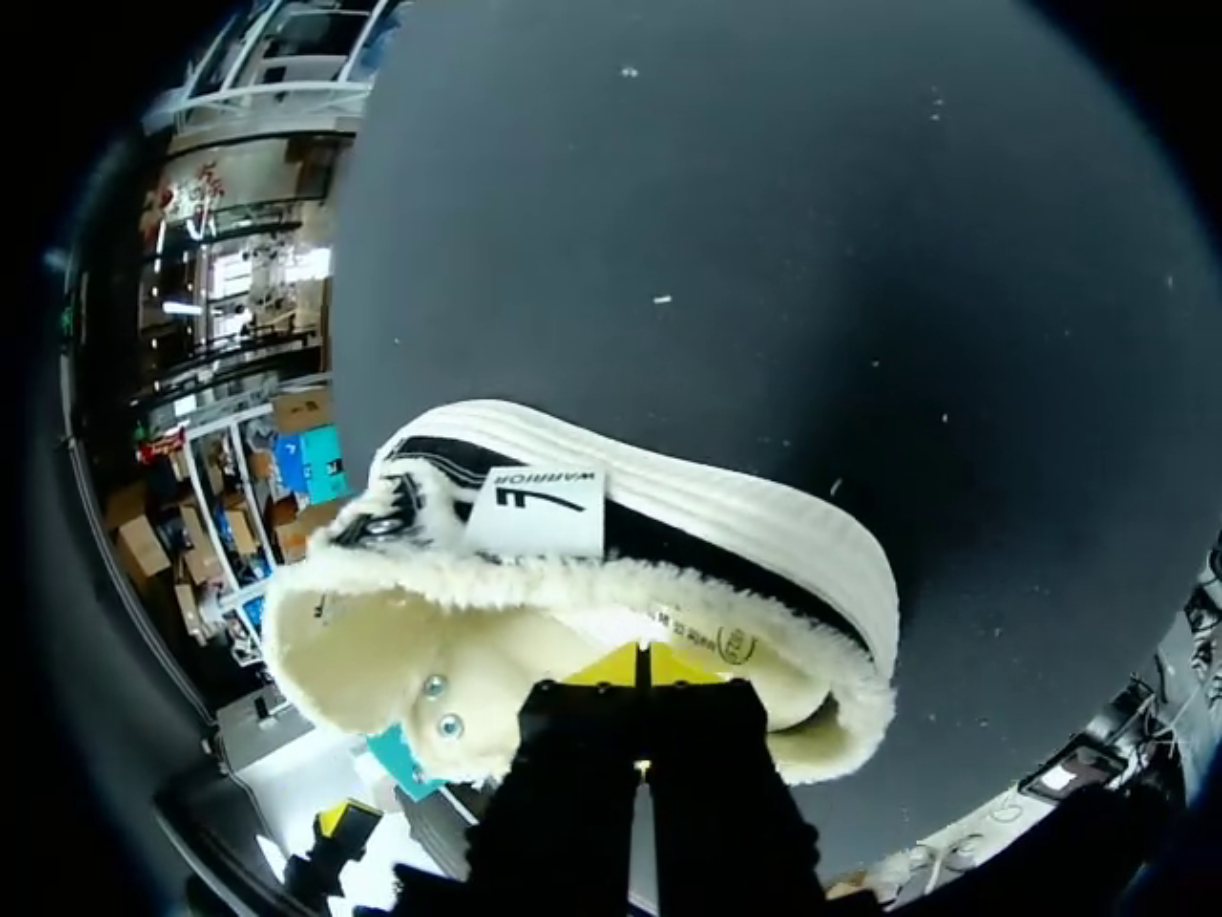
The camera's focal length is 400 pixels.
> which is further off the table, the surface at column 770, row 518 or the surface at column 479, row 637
The surface at column 479, row 637.
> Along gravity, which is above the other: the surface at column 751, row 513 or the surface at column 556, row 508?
The surface at column 556, row 508.
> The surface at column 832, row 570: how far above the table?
0.021 m.
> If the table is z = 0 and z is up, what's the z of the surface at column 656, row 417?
0.000 m.
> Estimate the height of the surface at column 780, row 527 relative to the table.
0.018 m.
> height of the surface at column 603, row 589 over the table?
0.060 m.
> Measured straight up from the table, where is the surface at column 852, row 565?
0.016 m.
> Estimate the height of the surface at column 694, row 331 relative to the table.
0.000 m.
